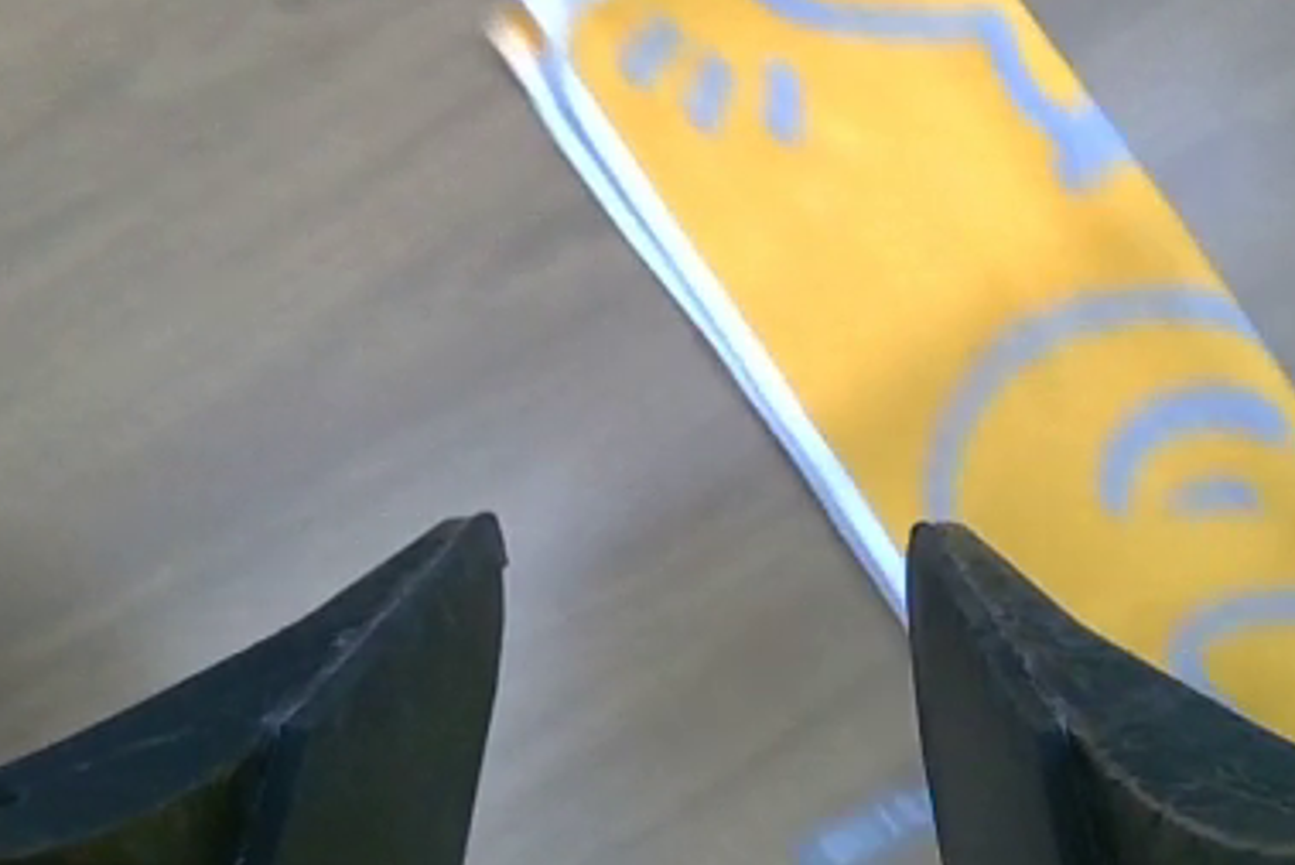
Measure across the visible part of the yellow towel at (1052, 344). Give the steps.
Physical size ≈ 12.3 cm
Opposite edges: (828, 508), (1193, 243)
Apparent size = √((1193 - 828)² + (508 - 243)²) = 451 px
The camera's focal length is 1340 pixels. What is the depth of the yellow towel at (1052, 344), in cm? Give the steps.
Distance from the camera = focal length × physical size / apparent size = 1340 × 12.3 / 451 = 36.5 cm
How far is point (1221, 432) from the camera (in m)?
0.36
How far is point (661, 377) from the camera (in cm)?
35.2
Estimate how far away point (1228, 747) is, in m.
0.08
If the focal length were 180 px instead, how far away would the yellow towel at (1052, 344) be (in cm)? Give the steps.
Distance from the camera = focal length × physical size / apparent size = 180 × 12.3 / 451 = 4.9 cm
